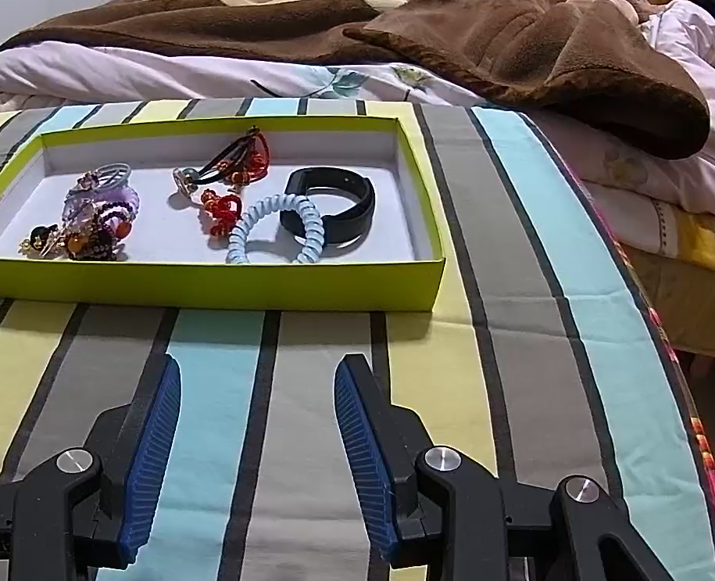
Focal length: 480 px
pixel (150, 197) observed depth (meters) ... 0.293
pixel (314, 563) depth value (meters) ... 0.152
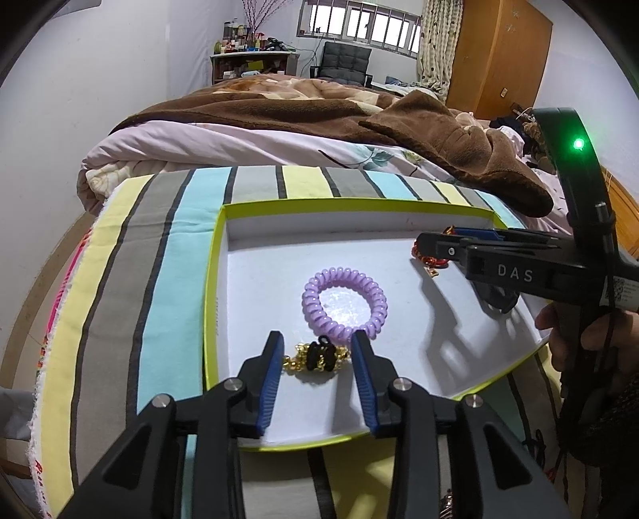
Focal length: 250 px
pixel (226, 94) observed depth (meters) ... 0.502
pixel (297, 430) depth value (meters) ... 0.106
